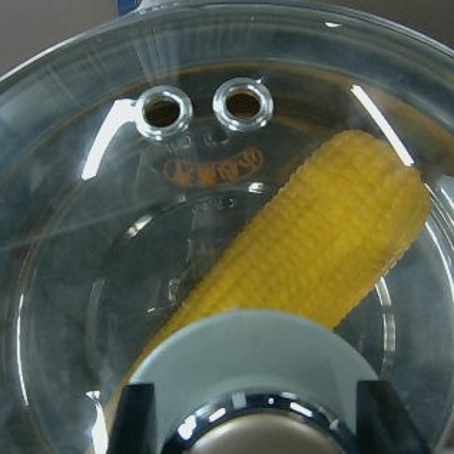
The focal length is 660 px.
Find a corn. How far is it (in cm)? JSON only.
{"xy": [318, 244], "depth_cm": 23.5}
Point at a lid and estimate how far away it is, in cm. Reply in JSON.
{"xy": [32, 259], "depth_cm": 26.1}
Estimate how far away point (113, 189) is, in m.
0.27
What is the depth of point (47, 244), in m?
0.26
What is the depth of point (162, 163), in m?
0.28
